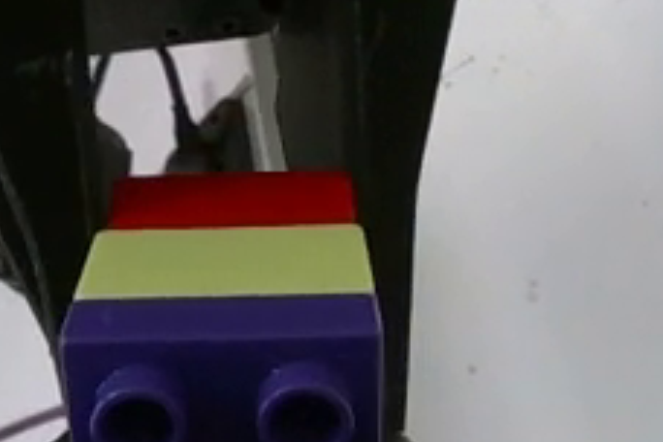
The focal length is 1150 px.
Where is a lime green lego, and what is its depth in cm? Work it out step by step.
Location: (321, 260)
Edge pixels: (88, 265), (367, 259)
Size in the image = sqrt((367 - 88)^2 + (265 - 259)^2) = 279 px
Actual size ≈ 3.1 cm
Distance = focal length * actual size / size in the image = 1150 * 3.1 / 279 = 12.8 cm
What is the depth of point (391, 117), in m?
0.151
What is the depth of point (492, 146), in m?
0.471
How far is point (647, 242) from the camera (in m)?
0.398
